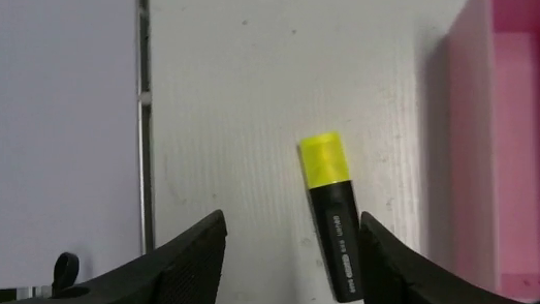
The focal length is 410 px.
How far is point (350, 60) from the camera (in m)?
0.276
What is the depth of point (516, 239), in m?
0.256
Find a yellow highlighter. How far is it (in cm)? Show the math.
Pixel: (322, 154)
Edge pixels: (318, 136), (355, 300)
Span in the image = √((355 - 318)² + (300 - 136)²) = 168 px
Physical span ≈ 10.4 cm
Distance = focal length × physical span / span in the image = 410 × 10.4 / 168 = 25.4 cm
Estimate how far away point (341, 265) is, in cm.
24.9
